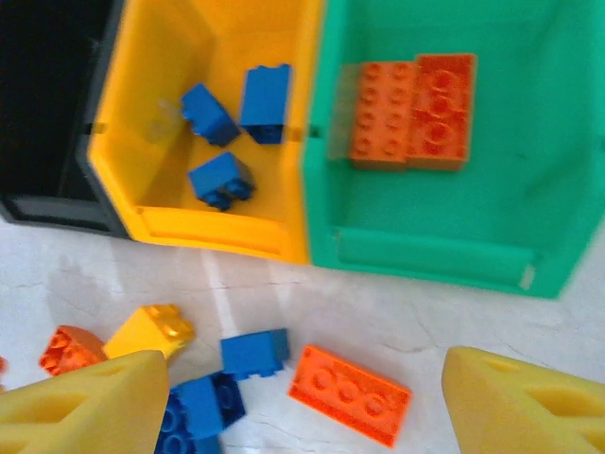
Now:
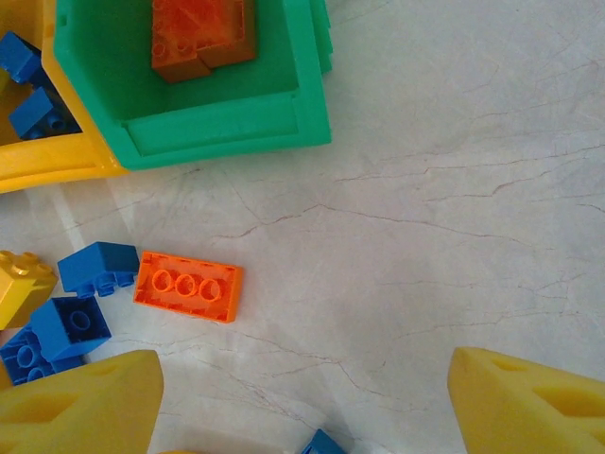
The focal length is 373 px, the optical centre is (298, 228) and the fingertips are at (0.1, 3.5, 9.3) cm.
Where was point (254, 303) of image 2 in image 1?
[413, 427]
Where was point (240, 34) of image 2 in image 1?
[461, 153]
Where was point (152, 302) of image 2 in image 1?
[306, 399]
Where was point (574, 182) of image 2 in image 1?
out of view
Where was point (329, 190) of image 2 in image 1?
[519, 332]
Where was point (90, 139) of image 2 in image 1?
[288, 230]
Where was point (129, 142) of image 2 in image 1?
[333, 248]
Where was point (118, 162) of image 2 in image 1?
[310, 260]
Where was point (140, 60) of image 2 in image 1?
[344, 151]
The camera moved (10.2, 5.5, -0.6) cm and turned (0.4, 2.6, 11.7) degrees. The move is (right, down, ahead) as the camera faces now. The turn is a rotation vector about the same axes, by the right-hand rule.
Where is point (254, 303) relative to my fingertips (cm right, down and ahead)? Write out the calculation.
Same point in image 1: (413, 427)
Lens distortion: small
Without the rotation = (413, 427) rotated by (-0.4, -2.6, -11.7) degrees = (433, 402)
Disparity in x = 433 - 254 = 179 px
Pixels from centre = 433 - 298 = 135 px
Depth = (focal length * move right - pixels from centre * move ahead) / disparity = (373 * 10.2 - 135 * (-0.6)) / 179 = (3804.6 - (-81)) / 179 = 3885.6 / 179 = 21.7 cm
Right of the camera = (x - centre x) * depth / focal length = (254 - 298) * 21.7 / 373 = -2.6 cm
Down from the camera = (y - centre y) * depth / focal length = (303 - 228) * 21.7 / 373 = 4.4 cm
From the fingertips = (right, down, depth) - fingertips = (-2.6, 4.4, 21.7) - (0.1, 3.5, 9.3) = (-2.7, 0.9, 12.4) cm
Would the fingertips close on that exact spot? no
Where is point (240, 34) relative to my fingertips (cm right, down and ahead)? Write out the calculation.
Same point in image 1: (461, 153)
Lens distortion: small
Without the rotation = (461, 153) rotated by (-0.4, -2.6, -11.7) degrees = (423, 128)
Disparity in x = 423 - 240 = 183 px
Pixels from centre = 423 - 298 = 125 px
Depth = (focal length * move right - pixels from centre * move ahead) / disparity = (373 * 10.2 - 125 * (-0.6)) / 183 = (3804.6 - (-75)) / 183 = 3879.6 / 183 = 21.2 cm
Right of the camera = (x - centre x) * depth / focal length = (240 - 298) * 21.2 / 373 = -3.3 cm
Down from the camera = (y - centre y) * depth / focal length = (34 - 228) * 21.2 / 373 = -11.0 cm
From the fingertips = (right, down, depth) - fingertips = (-3.3, -11.0, 21.2) - (0.1, 3.5, 9.3) = (-3.4, -14.5, 11.9) cm
Would the fingertips close on that exact spot? no
